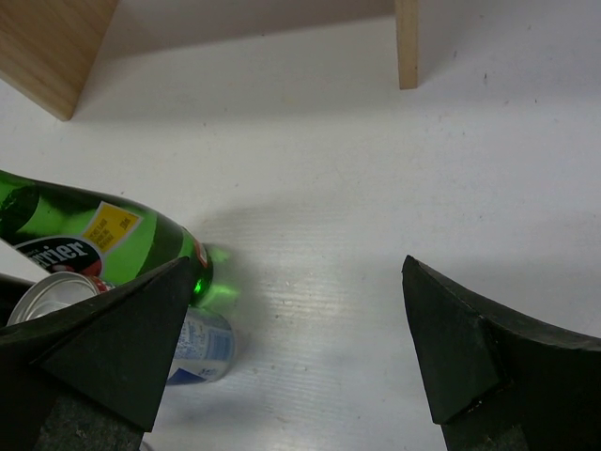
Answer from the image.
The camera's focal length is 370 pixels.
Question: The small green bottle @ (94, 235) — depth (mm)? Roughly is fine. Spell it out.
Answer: One hundred ninety-six millimetres

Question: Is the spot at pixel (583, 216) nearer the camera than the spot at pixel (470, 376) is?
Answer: No

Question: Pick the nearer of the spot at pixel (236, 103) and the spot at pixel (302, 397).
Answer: The spot at pixel (302, 397)

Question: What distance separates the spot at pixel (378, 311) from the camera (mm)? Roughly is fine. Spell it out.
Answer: Two hundred fifty-seven millimetres

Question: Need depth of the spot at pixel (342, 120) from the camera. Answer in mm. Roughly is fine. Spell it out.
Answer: Three hundred twenty-three millimetres

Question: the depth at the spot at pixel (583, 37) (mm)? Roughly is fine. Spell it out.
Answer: Two hundred ninety-one millimetres

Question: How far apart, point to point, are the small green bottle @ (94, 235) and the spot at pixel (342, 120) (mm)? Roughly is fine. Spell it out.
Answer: Two hundred fifteen millimetres

